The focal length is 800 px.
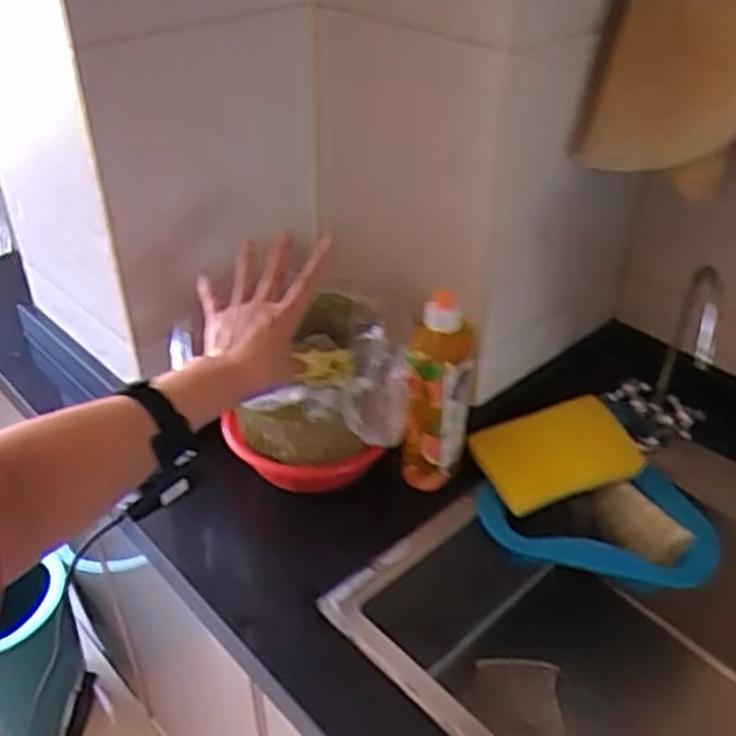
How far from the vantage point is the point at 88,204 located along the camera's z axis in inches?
29.62

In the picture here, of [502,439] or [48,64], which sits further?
[502,439]

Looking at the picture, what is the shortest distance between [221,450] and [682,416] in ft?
1.580

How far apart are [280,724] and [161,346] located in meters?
0.539

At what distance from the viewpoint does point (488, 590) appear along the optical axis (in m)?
0.914

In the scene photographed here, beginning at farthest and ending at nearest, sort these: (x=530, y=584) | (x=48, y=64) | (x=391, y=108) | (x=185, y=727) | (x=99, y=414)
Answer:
1. (x=185, y=727)
2. (x=530, y=584)
3. (x=391, y=108)
4. (x=48, y=64)
5. (x=99, y=414)

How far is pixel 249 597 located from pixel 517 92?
56.1 cm

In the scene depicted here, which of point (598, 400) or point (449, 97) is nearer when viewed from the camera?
point (449, 97)

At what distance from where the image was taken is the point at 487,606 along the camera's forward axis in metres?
0.914

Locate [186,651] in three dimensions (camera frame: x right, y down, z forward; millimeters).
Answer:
(-298, 464, 1307)

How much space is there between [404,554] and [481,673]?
0.198 m

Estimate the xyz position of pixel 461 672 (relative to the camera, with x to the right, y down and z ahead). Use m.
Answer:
(0.102, 0.329, 0.861)

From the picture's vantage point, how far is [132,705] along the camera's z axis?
131.8 cm

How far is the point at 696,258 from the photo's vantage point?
2.655ft

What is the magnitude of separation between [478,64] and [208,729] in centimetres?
110.4

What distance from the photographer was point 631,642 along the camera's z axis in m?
0.902

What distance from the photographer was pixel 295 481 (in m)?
0.775

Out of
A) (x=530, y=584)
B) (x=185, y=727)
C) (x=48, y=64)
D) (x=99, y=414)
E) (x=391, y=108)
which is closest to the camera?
(x=99, y=414)

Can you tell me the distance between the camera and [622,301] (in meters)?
0.929

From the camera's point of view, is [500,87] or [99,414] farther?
[500,87]

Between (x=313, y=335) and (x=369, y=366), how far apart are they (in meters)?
0.113

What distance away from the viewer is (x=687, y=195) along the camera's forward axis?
72.2 centimetres

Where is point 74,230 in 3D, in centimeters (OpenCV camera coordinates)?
(-29.4, -13.8, 79.9)
